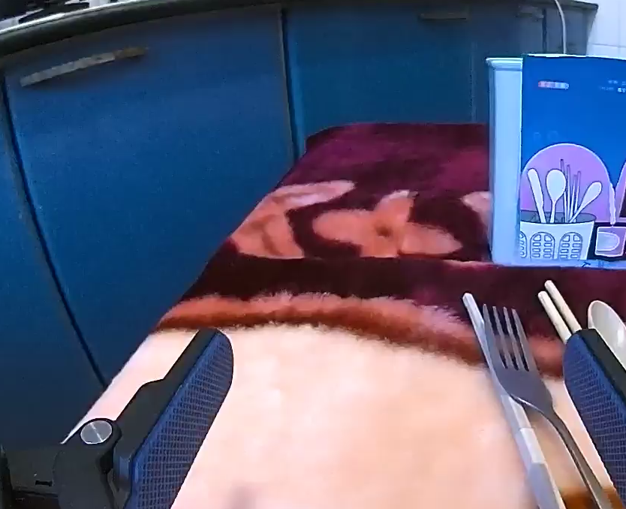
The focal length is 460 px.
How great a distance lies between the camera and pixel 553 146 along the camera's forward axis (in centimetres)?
21.1

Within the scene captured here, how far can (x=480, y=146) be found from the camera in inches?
17.65

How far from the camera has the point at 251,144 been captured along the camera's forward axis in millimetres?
624

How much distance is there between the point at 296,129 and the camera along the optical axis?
666mm

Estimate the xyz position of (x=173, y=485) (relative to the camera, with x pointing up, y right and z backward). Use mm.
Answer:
(-46, -30, -82)

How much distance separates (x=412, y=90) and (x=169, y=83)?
458mm

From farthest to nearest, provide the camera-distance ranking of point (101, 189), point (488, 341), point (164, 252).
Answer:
point (164, 252), point (101, 189), point (488, 341)

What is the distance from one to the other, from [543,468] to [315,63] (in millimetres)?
629

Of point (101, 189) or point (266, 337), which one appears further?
point (101, 189)

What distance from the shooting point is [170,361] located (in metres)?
0.218

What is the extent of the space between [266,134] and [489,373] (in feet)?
1.715

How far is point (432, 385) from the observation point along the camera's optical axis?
180mm

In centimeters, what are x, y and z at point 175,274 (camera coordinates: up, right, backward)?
(-2.9, -18.7, -61.1)

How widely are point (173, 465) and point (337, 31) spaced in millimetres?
680

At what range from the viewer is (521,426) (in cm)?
14.8

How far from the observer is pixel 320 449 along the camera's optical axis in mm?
162

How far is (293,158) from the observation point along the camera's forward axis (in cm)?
67.6

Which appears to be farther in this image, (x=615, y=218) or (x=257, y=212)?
(x=257, y=212)

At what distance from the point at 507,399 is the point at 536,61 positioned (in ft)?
0.535

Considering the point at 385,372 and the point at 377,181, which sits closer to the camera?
the point at 385,372

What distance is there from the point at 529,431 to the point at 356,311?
10.7 cm

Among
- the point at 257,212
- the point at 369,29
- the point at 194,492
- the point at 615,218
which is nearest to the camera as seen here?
the point at 194,492

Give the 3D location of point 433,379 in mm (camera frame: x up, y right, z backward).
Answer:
(-52, 48, -182)
